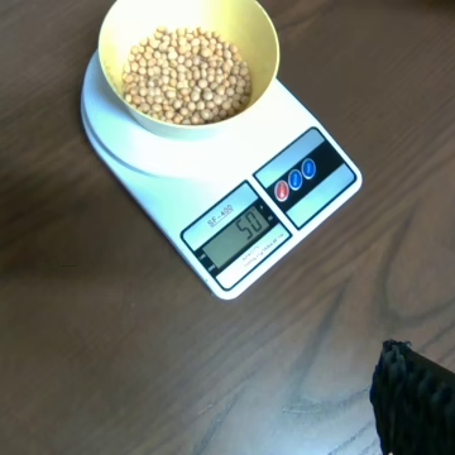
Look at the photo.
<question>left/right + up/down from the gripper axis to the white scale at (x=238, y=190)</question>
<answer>The alignment correction needed for the white scale at (x=238, y=190) in the gripper's own frame is 41 millimeters right and 39 millimeters down.</answer>
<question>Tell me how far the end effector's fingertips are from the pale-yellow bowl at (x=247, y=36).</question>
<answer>Around 269 millimeters, I'd say.</answer>
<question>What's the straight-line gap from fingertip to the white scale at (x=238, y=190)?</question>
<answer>The white scale is 227 millimeters away.</answer>
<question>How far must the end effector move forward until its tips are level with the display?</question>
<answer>It's 202 millimeters.</answer>
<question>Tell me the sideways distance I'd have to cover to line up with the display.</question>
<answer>45 millimeters right.</answer>
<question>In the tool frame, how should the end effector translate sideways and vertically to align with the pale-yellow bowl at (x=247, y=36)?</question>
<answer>Move the gripper 46 millimeters right and 67 millimeters up.</answer>
